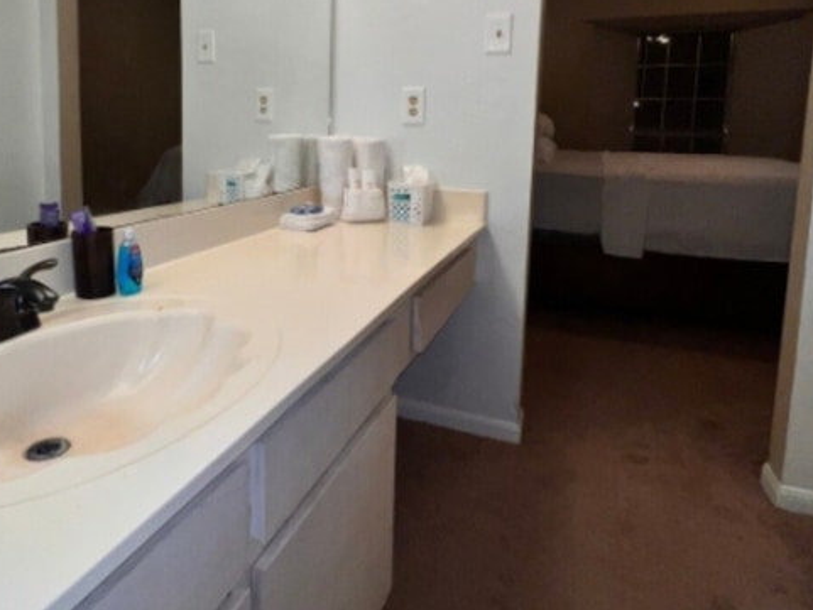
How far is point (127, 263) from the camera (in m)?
1.147
